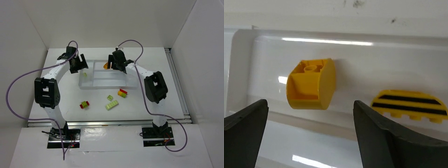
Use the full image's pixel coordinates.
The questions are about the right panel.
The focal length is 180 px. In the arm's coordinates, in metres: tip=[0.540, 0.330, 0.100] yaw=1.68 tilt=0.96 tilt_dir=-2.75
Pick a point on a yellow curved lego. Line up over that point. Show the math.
Yellow curved lego: pixel (311, 84)
Where the gripper would land: (317, 102)
Gap right in the picture ≈ -0.004 m
Gap up in the picture ≈ 0.017 m
Picture right, in the arm's axes = (cos(yaw), sin(yaw)) = (cos(1.68), sin(1.68)) = (-0.109, 0.994)
Picture up, in the arm's axes = (-sin(yaw), cos(yaw)) = (-0.994, -0.109)
Move = gap right × picture right + gap up × picture up = -0.004 × (-0.109, 0.994) + 0.017 × (-0.994, -0.109) = (-0.016, -0.006) m
New position = tip + move = (0.540, 0.330) + (-0.016, -0.006) = (0.524, 0.324) m
Distance to move = √((-0.016)² + (-0.006)²) = 0.017 m
Lined up before the move (within 0.02 m)? 0.017 < 0.02, so yes
